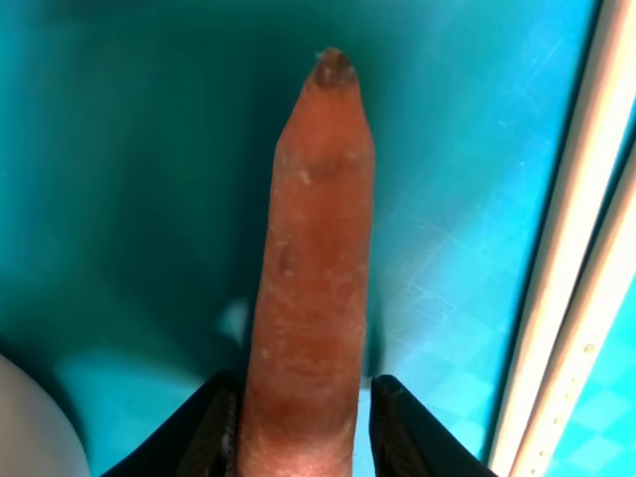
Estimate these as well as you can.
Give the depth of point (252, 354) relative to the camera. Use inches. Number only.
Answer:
3.2
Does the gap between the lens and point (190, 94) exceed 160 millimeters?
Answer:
nope
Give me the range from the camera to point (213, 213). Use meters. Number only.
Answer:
0.078
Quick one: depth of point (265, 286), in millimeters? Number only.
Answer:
75
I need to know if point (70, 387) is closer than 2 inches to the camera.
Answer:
nope
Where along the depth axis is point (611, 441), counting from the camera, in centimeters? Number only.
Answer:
11.7
